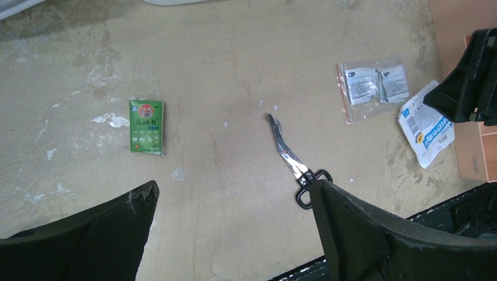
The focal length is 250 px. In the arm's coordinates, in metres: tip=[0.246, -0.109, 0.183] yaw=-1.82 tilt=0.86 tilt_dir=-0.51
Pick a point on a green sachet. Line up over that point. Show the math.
Green sachet: pixel (146, 126)
Where the gripper would land: (204, 161)
Offset right in the picture ≈ -0.066 m
Offset up in the picture ≈ 0.042 m
Picture right, in the arm's axes = (cos(yaw), sin(yaw)) = (cos(-1.82), sin(-1.82)) = (-0.247, -0.969)
Picture up, in the arm's axes = (-sin(yaw), cos(yaw)) = (0.969, -0.247)
Move = offset right · picture right + offset up · picture up = -0.066 · (-0.247, -0.969) + 0.042 · (0.969, -0.247) = (0.057, 0.054) m
Target = tip + move = (0.246, -0.109) + (0.057, 0.054) = (0.303, -0.055) m
Distance to move = √(0.057² + 0.054²) = 0.079 m
Lined up before moving (within 0.02 m)? 0.079 ≥ 0.02, so no
